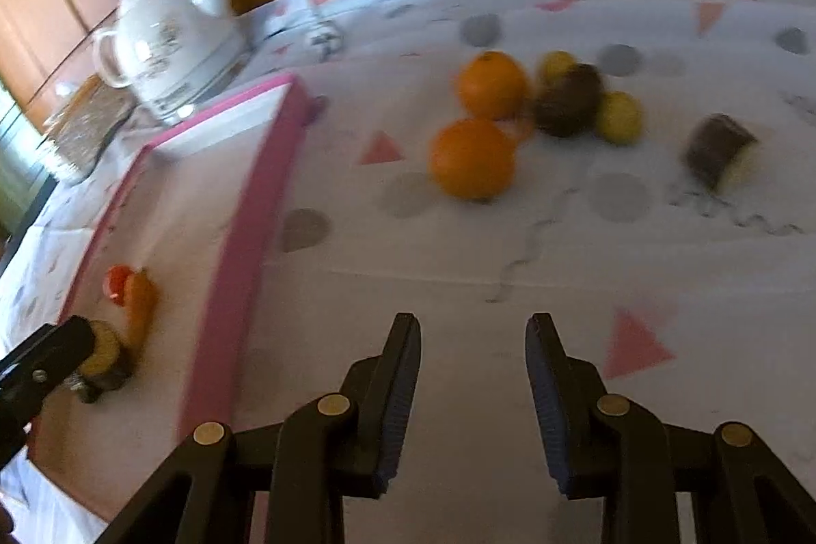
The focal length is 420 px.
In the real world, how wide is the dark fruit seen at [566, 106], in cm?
Roughly 2.8 cm.
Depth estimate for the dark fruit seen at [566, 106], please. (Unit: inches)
The camera is 7.8 in from the dark fruit seen at [566, 106].
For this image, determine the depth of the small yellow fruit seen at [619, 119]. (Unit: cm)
Somewhere near 19.4 cm.
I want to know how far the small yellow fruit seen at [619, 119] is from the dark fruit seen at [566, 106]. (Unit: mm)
The distance is about 27 mm.
